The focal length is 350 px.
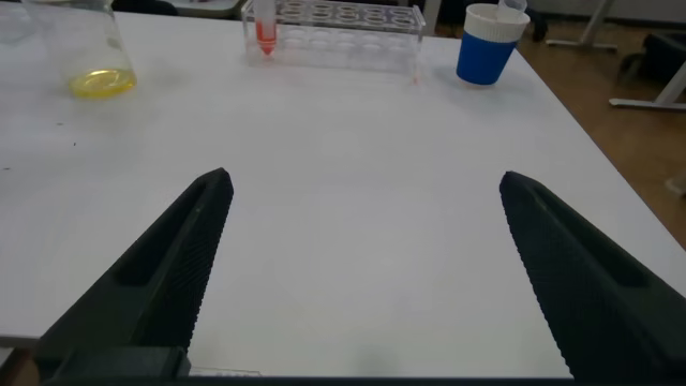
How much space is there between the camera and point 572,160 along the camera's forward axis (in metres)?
0.378

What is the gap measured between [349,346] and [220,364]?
0.080m

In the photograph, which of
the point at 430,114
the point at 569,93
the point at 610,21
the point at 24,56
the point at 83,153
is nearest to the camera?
the point at 83,153

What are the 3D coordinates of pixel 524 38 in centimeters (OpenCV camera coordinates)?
(147.6, -126.9, 275.8)

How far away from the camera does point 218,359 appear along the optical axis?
21.1cm

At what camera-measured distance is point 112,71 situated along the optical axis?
1.314 feet

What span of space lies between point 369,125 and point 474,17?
0.636ft

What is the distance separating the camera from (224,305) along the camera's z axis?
0.236 meters

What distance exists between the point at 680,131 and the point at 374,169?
7.845ft

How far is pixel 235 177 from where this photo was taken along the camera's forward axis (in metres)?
0.325

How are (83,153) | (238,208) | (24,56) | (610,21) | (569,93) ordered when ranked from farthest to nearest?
(610,21)
(569,93)
(24,56)
(83,153)
(238,208)

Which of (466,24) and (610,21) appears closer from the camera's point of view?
(466,24)

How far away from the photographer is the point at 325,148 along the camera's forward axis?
0.366m

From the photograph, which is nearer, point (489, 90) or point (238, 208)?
point (238, 208)

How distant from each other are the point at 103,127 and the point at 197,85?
12.6 centimetres

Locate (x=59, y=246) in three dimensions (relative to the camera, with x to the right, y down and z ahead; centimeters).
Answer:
(-21.1, 3.7, 25.9)

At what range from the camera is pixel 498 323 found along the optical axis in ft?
0.785

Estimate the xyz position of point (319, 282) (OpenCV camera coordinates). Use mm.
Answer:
(-15, 62, 253)

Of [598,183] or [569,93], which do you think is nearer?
[598,183]

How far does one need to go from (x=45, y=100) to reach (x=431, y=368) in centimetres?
49.0

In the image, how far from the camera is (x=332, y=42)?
489mm

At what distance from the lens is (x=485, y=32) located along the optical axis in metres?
0.429

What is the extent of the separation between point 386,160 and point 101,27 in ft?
1.104
